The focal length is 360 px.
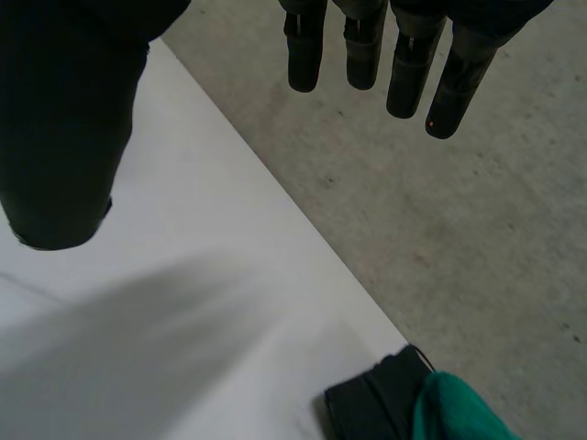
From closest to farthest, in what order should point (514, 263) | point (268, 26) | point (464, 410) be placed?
1. point (464, 410)
2. point (514, 263)
3. point (268, 26)

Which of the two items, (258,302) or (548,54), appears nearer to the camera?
(258,302)

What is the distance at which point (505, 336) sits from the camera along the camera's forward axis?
1.871ft

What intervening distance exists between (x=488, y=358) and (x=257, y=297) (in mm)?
450

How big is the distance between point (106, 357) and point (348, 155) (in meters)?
0.52

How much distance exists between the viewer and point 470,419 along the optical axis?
0.27 metres

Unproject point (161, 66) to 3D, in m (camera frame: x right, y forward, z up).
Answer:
(-0.220, 0.615, 0.258)

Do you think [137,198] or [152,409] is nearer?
[152,409]

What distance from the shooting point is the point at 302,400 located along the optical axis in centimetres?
29.6

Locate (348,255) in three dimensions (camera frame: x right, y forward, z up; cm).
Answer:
(10.3, 64.9, -6.8)

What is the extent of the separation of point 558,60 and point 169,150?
556mm

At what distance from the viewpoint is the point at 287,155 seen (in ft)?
2.20

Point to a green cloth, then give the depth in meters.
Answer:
[454,408], 0.290 meters

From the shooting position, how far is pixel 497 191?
1.828 ft

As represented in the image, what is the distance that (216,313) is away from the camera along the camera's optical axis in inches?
11.40

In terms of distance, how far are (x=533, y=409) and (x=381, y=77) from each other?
1.923 feet

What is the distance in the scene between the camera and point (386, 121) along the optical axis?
0.60 metres

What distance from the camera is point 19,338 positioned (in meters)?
0.17
